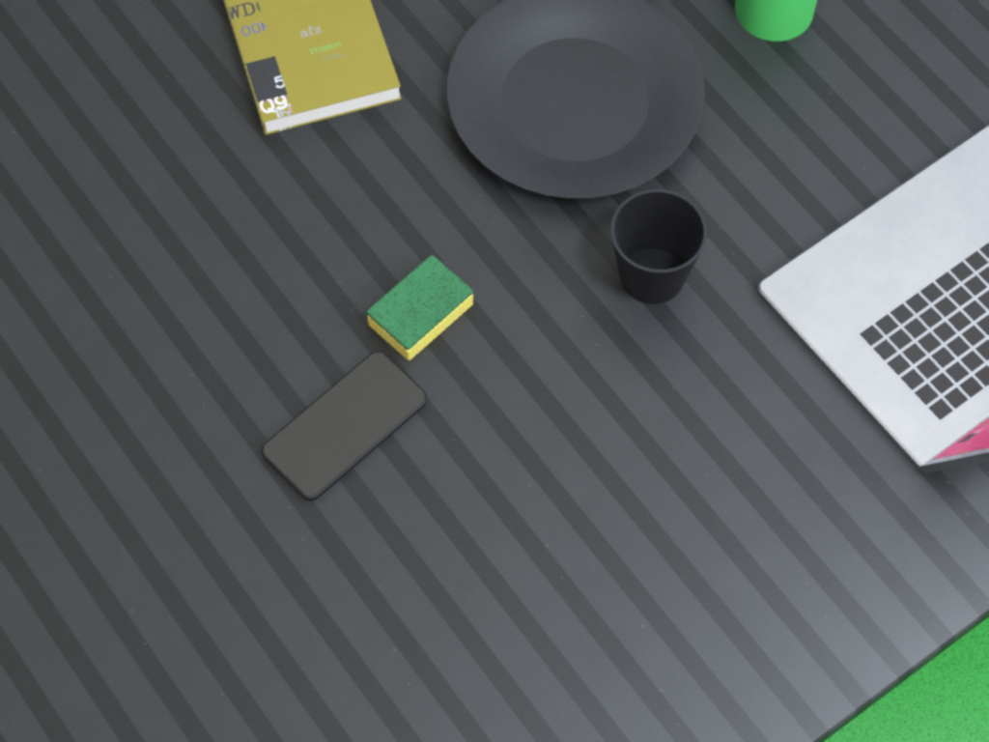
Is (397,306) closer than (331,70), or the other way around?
(397,306)

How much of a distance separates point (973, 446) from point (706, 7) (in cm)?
57.2

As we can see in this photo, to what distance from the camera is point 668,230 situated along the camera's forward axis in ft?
6.108

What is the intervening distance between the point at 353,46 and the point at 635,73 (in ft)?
0.932

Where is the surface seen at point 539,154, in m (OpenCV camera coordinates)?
(0.044, -0.213, 1.935)

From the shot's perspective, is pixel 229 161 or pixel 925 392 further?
pixel 229 161

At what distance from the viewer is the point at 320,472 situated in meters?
1.781

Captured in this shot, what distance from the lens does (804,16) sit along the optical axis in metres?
1.977

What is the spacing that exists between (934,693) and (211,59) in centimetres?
115.9

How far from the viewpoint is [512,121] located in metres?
1.953

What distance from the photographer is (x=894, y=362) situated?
182.4cm

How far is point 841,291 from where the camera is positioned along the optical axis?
6.099 feet

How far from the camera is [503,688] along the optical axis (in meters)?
1.701

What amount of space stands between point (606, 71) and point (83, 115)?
0.524 m

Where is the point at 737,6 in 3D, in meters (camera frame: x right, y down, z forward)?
(0.247, -0.371, 2.003)

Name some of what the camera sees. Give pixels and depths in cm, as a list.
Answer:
- phone (344, 425): 180.2 cm
- sponge (420, 307): 183.4 cm

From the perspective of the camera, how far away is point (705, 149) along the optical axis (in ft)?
6.375
